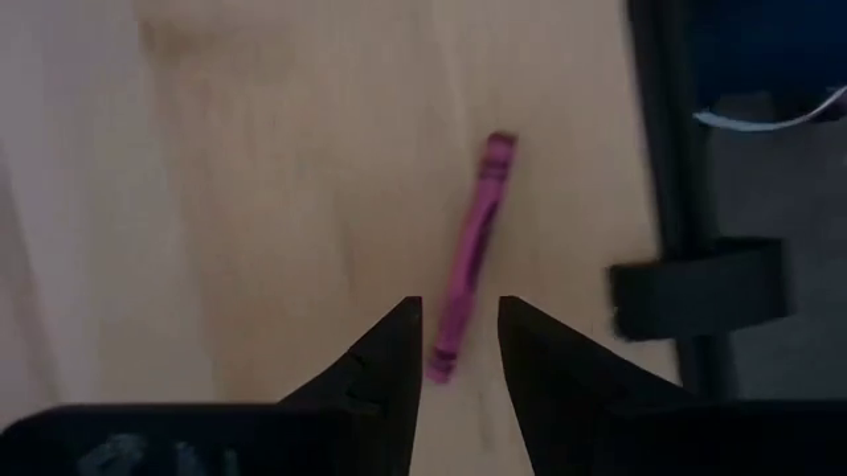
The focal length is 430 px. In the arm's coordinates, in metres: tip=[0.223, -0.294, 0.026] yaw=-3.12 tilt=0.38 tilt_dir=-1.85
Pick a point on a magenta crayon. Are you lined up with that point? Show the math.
Magenta crayon: at (470, 251)
Spot straight below the gripper: (447, 302)
Error right in the image ≈ 0.007 m
Error up in the image ≈ 0.017 m
Image right, in the arm's axes = (cos(yaw), sin(yaw)) = (cos(-3.12), sin(-3.12)) = (-1.000, -0.022)
Image up, in the arm's axes = (-sin(yaw), cos(yaw)) = (0.022, -1.000)
Move = error right × image right + error up × image up = 0.007 × (-1.000, -0.022) + 0.017 × (0.022, -1.000) = (-0.007, -0.017) m
Goal = tip + move = (0.223, -0.294) + (-0.007, -0.017) = (0.216, -0.311) m
Length of the move = √((-0.007)² + (-0.017)²) = 0.018 m
Lined up (within 0.02 m)? 0.018 < 0.02, so yes
